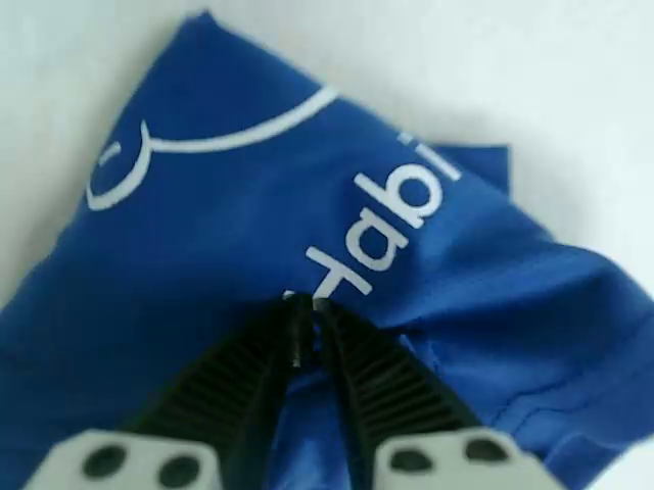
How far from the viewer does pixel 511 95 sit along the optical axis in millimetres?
135

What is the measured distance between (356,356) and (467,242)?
0.05 metres

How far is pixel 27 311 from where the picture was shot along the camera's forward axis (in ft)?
0.43

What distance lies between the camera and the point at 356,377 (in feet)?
0.32

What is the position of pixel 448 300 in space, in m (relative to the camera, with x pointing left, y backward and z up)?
(-0.030, -0.124, -0.015)

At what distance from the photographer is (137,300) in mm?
128

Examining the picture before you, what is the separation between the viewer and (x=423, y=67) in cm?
13.3

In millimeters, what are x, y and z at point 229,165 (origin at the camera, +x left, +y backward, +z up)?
(28, -122, 21)

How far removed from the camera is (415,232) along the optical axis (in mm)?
124

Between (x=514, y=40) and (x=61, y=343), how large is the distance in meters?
0.15

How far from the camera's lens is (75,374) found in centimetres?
13.2

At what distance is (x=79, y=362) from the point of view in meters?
0.13

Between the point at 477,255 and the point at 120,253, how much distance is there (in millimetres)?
97

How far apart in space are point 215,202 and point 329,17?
62mm
